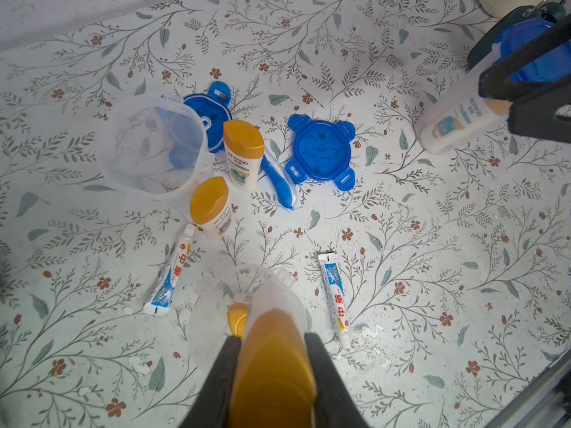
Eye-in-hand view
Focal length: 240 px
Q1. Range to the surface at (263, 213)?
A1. About 32 centimeters.

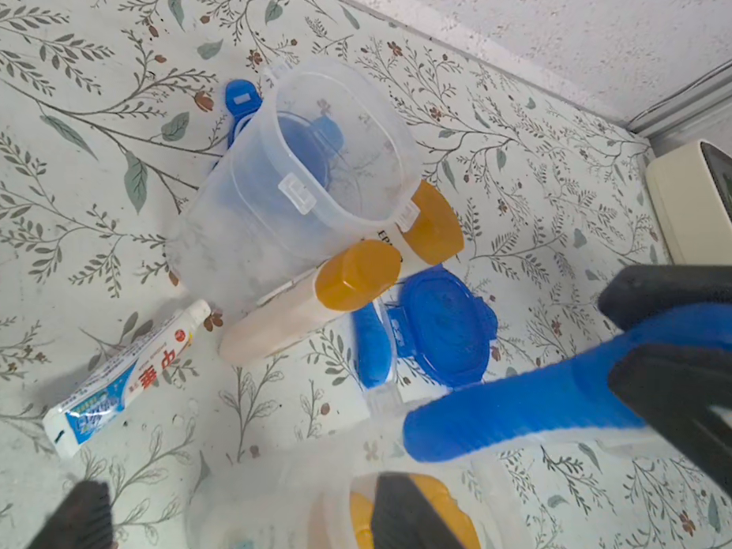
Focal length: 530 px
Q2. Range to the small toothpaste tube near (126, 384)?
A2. About 25 centimeters.

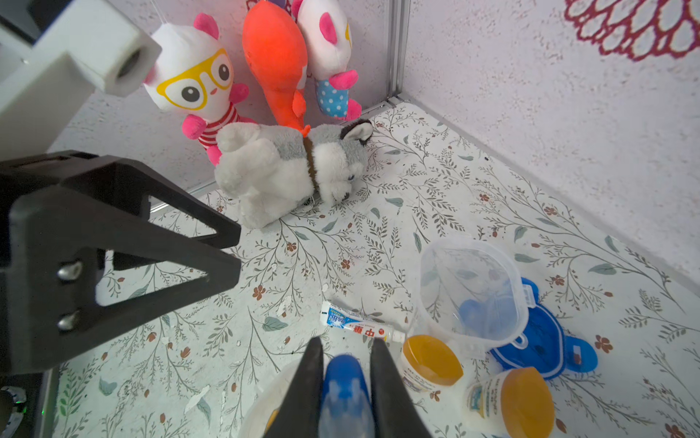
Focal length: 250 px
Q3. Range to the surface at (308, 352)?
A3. About 8 centimeters.

